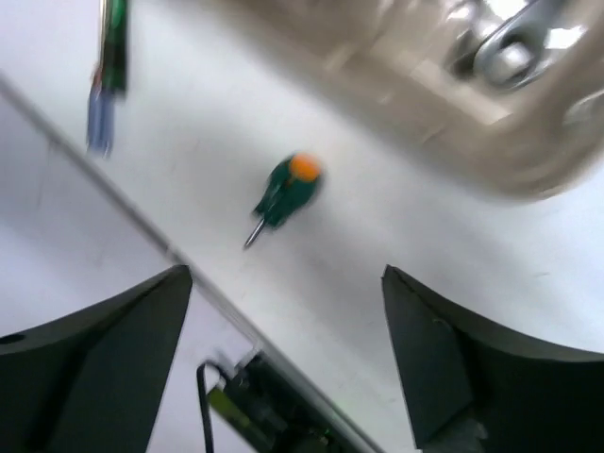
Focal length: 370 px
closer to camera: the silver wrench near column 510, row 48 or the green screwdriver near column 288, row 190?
The silver wrench

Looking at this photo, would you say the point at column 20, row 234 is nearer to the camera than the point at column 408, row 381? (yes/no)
No

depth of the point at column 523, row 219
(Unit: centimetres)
Around 23.5 cm

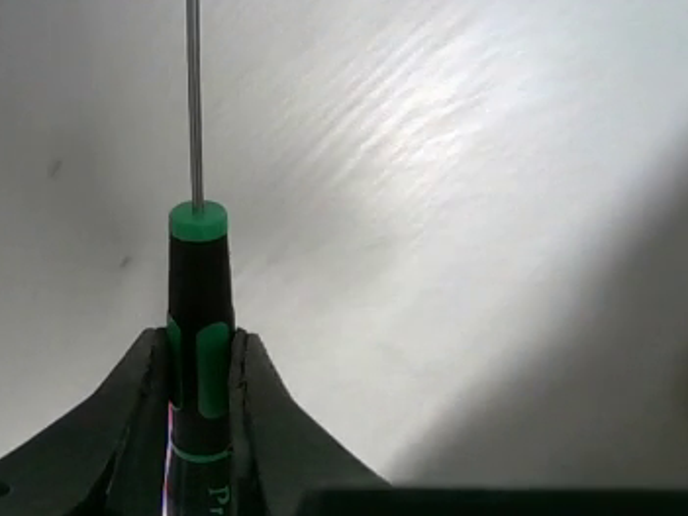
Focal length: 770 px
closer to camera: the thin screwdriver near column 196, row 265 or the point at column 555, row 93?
The thin screwdriver near column 196, row 265

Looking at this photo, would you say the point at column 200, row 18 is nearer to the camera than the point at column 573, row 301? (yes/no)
Yes

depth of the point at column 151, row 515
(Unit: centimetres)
Around 10.1 cm

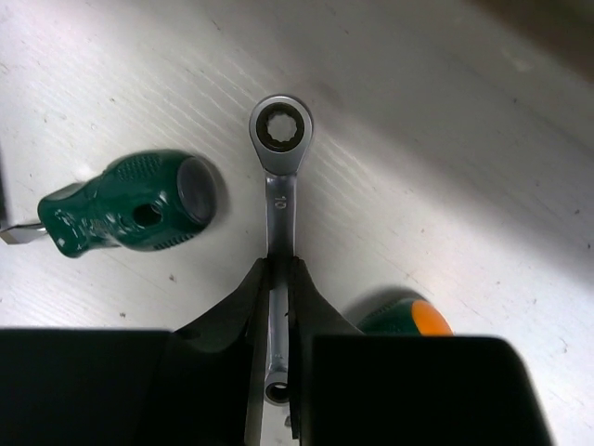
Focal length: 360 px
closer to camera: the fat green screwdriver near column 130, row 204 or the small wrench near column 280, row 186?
The fat green screwdriver

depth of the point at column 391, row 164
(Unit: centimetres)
Around 13.2 cm

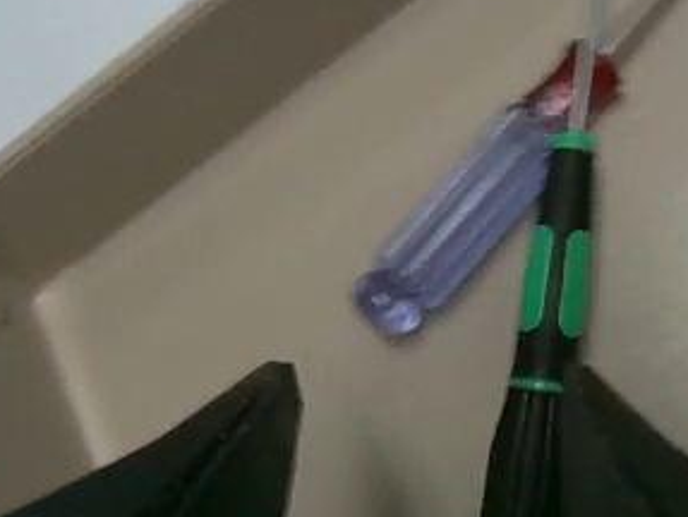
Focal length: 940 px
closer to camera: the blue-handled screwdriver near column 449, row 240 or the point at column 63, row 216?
The blue-handled screwdriver near column 449, row 240

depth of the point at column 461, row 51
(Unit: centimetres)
Around 20.8 cm

